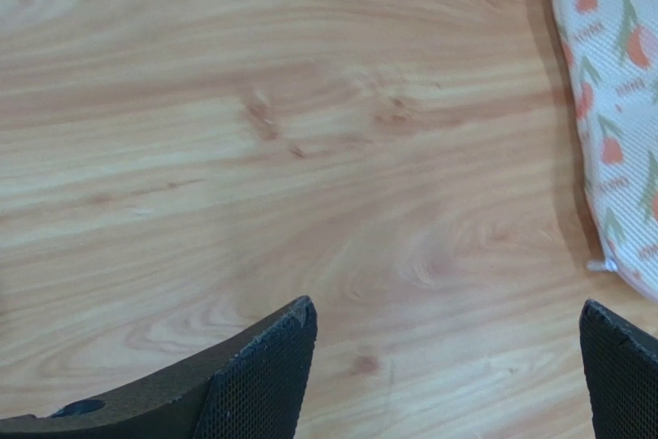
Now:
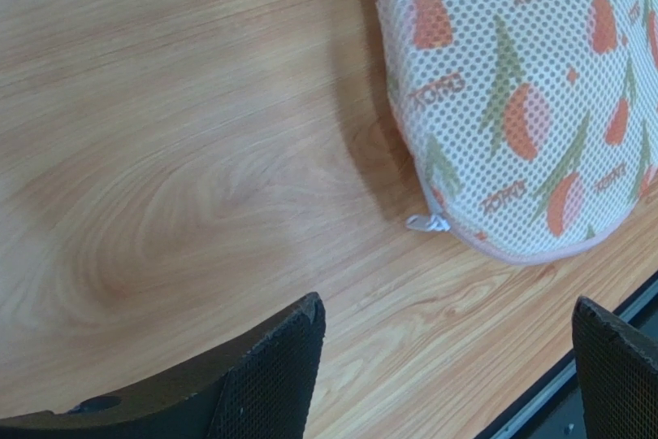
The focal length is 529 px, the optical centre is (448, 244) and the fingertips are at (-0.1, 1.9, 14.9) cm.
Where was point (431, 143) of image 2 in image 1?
[609, 212]
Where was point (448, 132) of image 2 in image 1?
[620, 208]
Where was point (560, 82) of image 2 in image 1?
out of view
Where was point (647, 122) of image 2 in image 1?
out of view
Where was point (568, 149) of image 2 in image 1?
out of view
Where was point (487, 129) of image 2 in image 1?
[642, 208]
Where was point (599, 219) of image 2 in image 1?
out of view
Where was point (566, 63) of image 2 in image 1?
out of view
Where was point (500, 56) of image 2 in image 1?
[651, 170]
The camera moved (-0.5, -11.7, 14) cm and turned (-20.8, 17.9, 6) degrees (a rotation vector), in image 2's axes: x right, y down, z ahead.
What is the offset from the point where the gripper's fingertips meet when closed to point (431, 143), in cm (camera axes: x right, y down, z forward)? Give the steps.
Same point in image 1: (609, 212)
Lens distortion: small
Corrected for the turn = (609, 212) rotated by (20.8, -17.9, -6) degrees = (430, 1)
Parallax in y = 1 - 143 = -142 px
Pixels from centre = 1 - 244 = -243 px
Depth = (focal length * move down - pixels from centre * move ahead) / parallax = (529 * (-11.7) - (-243) * 14) / (-142) = (-6189.3 - (-3402)) / (-142) = -2787.3 / (-142) = 19.6 cm
Right of the camera = (x - centre x) * depth / focal length = (431 - 448) * 19.6 / 529 = -0.6 cm
Down from the camera = (y - centre y) * depth / focal length = (143 - 244) * 19.6 / 529 = -3.7 cm
From the fingertips = (right, down, depth) - fingertips = (-0.6, -3.7, 19.6) - (-0.1, 1.9, 14.9) = (-0.5, -5.6, 4.7) cm
Between the fingers? no
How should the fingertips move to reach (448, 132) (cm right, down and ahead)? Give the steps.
Same point in image 1: (620, 208)
Lens distortion: small
Corrected for the turn = (620, 208) rotated by (20.8, -17.9, -6) degrees = (440, -4)
Parallax in y = -4 - 132 = -136 px
Pixels from centre = -4 - 244 = -248 px
Depth = (focal length * move down - pixels from centre * move ahead) / parallax = (529 * (-11.7) - (-248) * 14) / (-136) = (-6189.3 - (-3472)) / (-136) = -2717.3 / (-136) = 20.0 cm
Right of the camera = (x - centre x) * depth / focal length = (448 - 448) * 20.0 / 529 = 0.0 cm
Down from the camera = (y - centre y) * depth / focal length = (132 - 244) * 20.0 / 529 = -4.2 cm
From the fingertips = (right, down, depth) - fingertips = (0.0, -4.2, 20.0) - (-0.1, 1.9, 14.9) = (0.1, -6.1, 5.1) cm
Between the fingers? no
